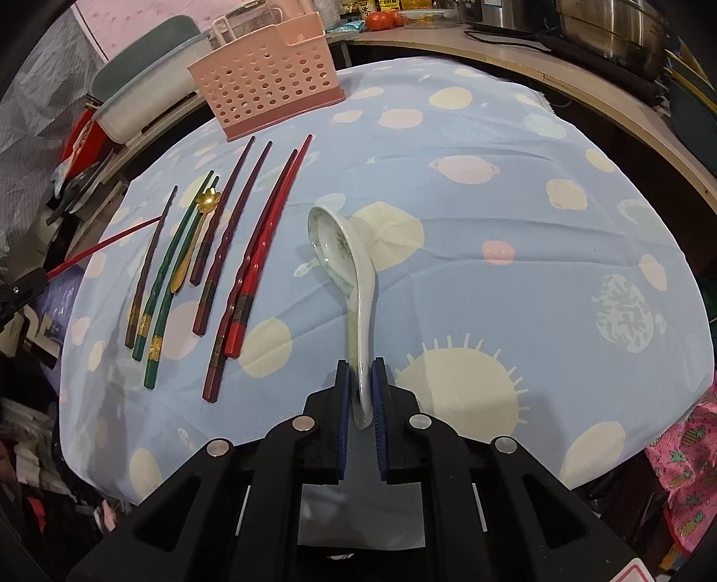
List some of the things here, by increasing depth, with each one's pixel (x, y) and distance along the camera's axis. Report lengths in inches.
red chopstick: [216, 366]; 5.6 in
red chopstick: [234, 340]; 5.8 in
green chopstick: [154, 354]; 6.2 in
dark brown chopstick: [204, 307]; 6.5 in
green chopstick: [143, 331]; 6.9 in
dark brown chopstick: [134, 317]; 7.4 in
dark brown chopstick: [202, 257]; 7.7 in
gold spoon: [206, 203]; 9.1 in

